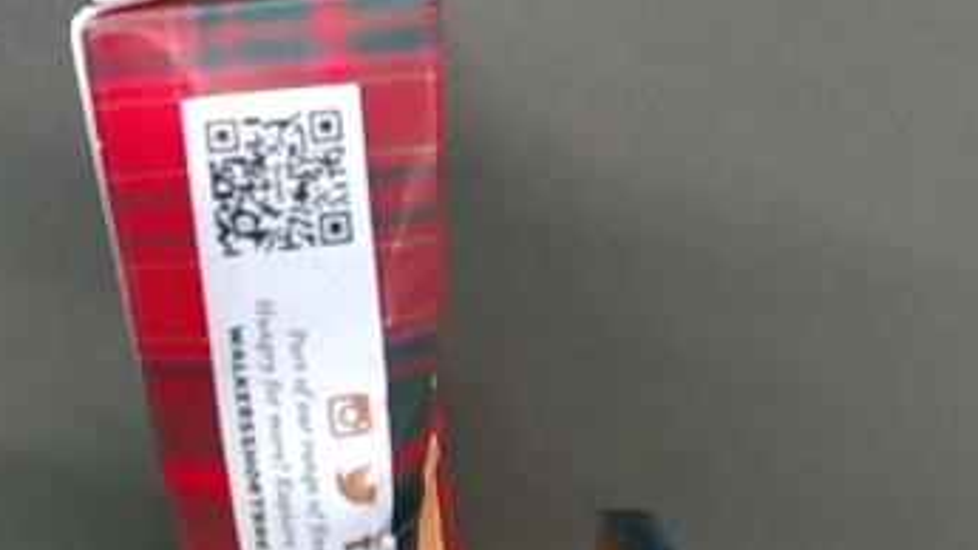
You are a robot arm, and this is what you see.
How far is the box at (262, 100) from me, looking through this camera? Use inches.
Estimated at 4.8 inches.
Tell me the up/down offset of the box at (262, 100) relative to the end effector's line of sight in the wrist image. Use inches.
Roughly 2.6 inches up.
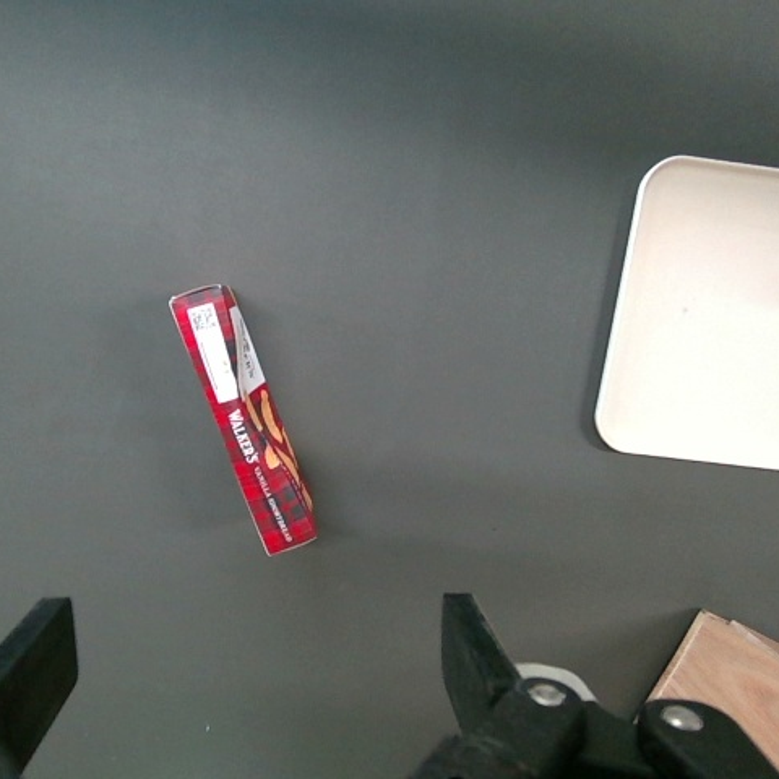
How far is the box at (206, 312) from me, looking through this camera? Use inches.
Estimated at 18.3 inches.
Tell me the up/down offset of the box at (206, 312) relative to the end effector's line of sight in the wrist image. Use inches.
Roughly 2.5 inches up.
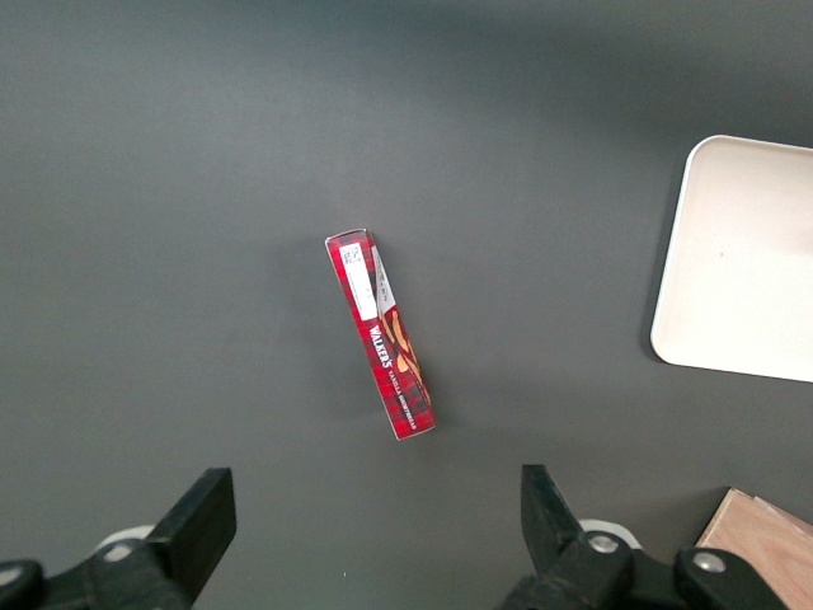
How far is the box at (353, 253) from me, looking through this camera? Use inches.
Estimated at 18.5 inches.
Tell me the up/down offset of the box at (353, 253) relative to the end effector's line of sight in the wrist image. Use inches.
Roughly 2.2 inches up.
